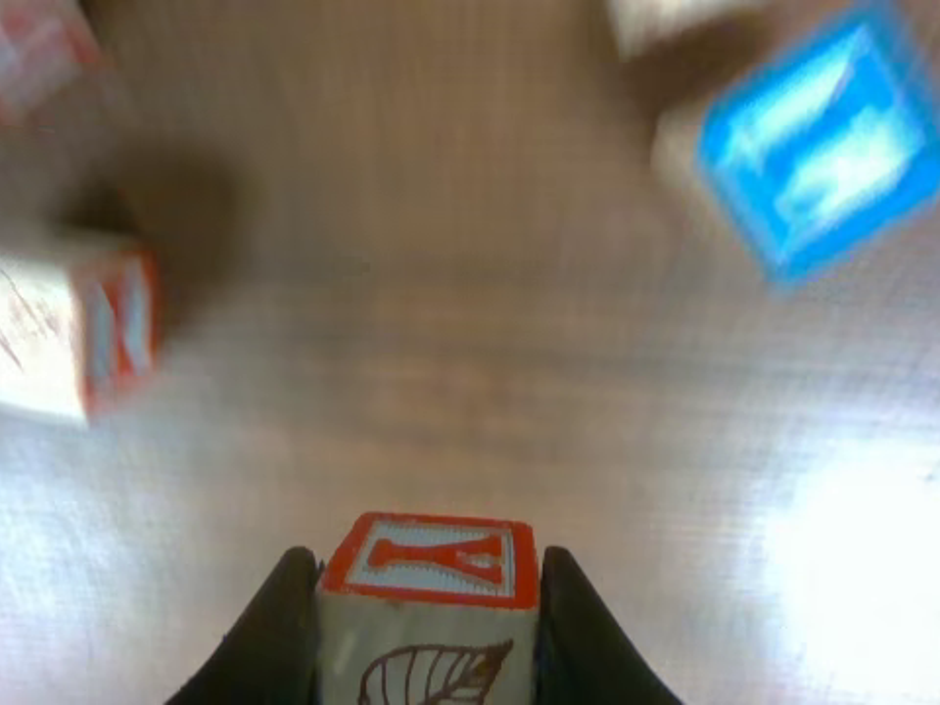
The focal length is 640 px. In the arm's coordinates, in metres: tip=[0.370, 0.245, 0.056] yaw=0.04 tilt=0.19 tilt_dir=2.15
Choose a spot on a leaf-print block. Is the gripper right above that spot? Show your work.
Leaf-print block: at (427, 590)
Spot straight below the gripper: (423, 583)
Error right in the picture ≈ 0.002 m
Error up in the picture ≈ 0.009 m
Picture right, in the arm's axes = (cos(yaw), sin(yaw)) = (cos(0.04), sin(0.04)) = (0.999, 0.040)
Picture up, in the arm's axes = (-sin(yaw), cos(yaw)) = (-0.040, 0.999)
Move = error right × picture right + error up × picture up = 0.002 × (0.999, 0.040) + 0.009 × (-0.040, 0.999) = (0.002, 0.009) m
New position = tip + move = (0.370, 0.245) + (0.002, 0.009) = (0.372, 0.254) m
Length of the move = √(0.002² + 0.009²) = 0.009 m
Lined up (within 0.02 m)? 0.009 < 0.02, so yes
